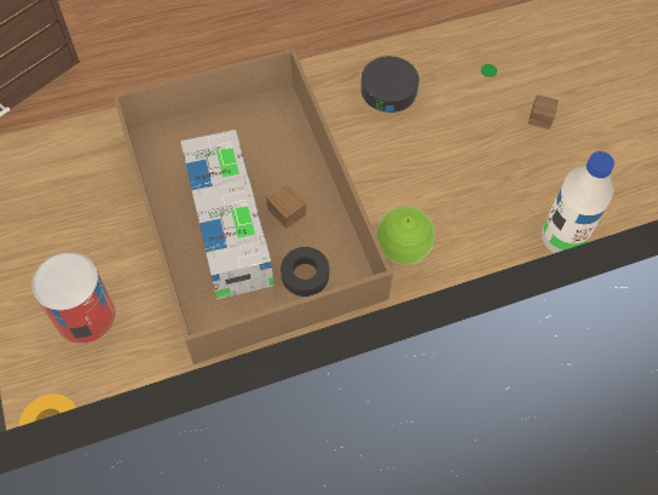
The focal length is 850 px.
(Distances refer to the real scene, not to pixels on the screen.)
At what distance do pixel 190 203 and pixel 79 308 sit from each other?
24.1 cm

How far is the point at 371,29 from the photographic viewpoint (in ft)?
8.391

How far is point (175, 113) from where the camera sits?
123.7 cm

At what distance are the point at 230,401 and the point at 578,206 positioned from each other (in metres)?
0.712

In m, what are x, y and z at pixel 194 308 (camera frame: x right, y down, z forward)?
(-0.171, 0.078, 1.098)

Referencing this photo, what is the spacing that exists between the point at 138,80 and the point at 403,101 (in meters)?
1.410

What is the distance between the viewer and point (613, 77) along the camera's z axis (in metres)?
1.290

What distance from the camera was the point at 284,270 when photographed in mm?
1104

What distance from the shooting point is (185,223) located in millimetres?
1157

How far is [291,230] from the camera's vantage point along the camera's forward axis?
1153mm

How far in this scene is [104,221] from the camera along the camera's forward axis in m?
1.160

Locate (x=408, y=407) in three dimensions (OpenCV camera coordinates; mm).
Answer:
(51, 103, 558)

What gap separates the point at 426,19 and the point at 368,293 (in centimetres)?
170.8

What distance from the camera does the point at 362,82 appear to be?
124.0cm

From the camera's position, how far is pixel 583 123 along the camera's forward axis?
124.8cm

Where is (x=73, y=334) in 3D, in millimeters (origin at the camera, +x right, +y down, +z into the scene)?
(-309, 105, 1047)

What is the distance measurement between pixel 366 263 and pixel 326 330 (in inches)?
27.08

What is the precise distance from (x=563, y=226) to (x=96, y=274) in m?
0.580
